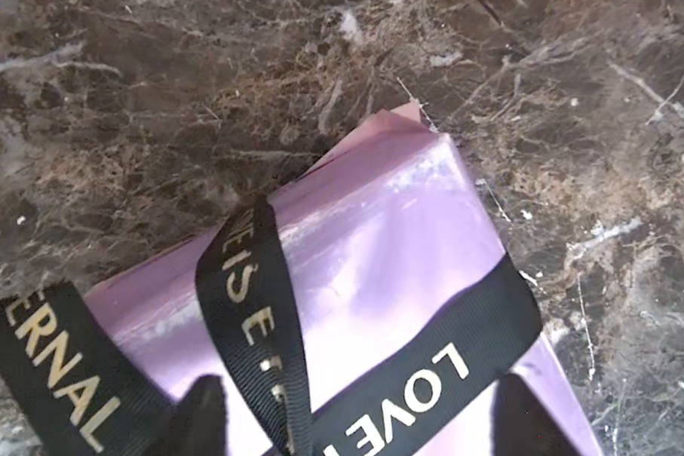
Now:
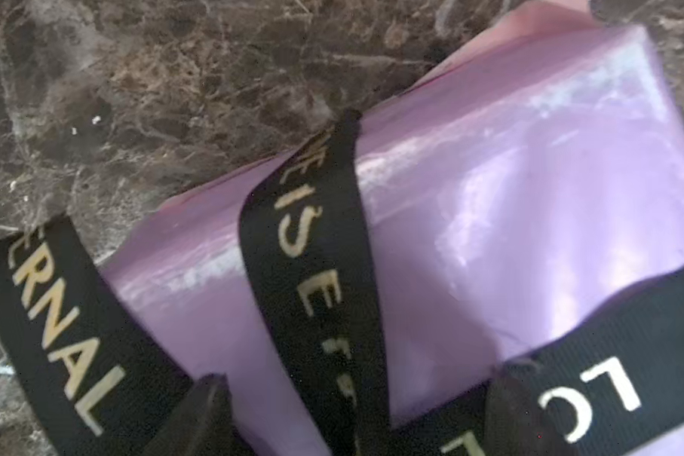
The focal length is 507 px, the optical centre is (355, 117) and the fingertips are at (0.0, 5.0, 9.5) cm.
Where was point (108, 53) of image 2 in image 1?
[35, 160]
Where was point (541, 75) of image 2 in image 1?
[393, 165]
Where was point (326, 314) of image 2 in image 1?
[262, 341]
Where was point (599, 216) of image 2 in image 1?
[432, 254]
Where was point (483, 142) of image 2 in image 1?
[361, 210]
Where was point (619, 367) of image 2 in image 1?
[454, 349]
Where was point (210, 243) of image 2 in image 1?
[173, 301]
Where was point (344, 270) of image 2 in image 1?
[275, 306]
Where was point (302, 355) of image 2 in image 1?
[246, 374]
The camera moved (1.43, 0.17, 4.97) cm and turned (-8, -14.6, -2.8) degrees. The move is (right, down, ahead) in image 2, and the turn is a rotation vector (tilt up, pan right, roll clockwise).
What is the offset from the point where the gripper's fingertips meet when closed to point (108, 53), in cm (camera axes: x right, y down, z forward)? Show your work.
In image 1: (35, 160)
Lens distortion: small
Without the rotation = (35, 160) rotated by (8, 14.6, 2.8) degrees = (194, 77)
Disparity in x = 194 - 108 = 86 px
Pixels from centre = 194 - 355 = -161 px
Depth = (focal length * move right - pixels from centre * move ahead) / disparity = (507 * 1.43 - (-161) * 4.97) / 86 = (725.01 - (-800.17)) / 86 = 1525.18 / 86 = 17.7 cm
Right of the camera = (x - centre x) * depth / focal length = (108 - 355) * 17.7 / 507 = -8.6 cm
Down from the camera = (y - centre y) * depth / focal length = (53 - 117) * 17.7 / 507 = -2.2 cm
From the fingertips = (right, down, depth) - fingertips = (-8.6, -2.2, 17.7) - (0.0, 5.0, 9.5) = (-8.6, -7.2, 8.2) cm
Between the fingers? no
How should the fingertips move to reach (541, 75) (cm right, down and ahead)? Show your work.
In image 1: (393, 165)
Lens distortion: small, but non-square pixels can throw off triangulation
Depth: about 9.4 cm
Right of the camera = (x - centre x) * depth / focal length = (541 - 355) * 9.4 / 507 = 3.4 cm
Down from the camera = (y - centre y) * depth / focal length = (75 - 117) * 9.4 / 507 = -0.8 cm
From the fingertips = (right, down, depth) - fingertips = (3.4, -0.8, 9.4) - (0.0, 5.0, 9.5) = (3.4, -5.8, -0.1) cm
Between the fingers? no
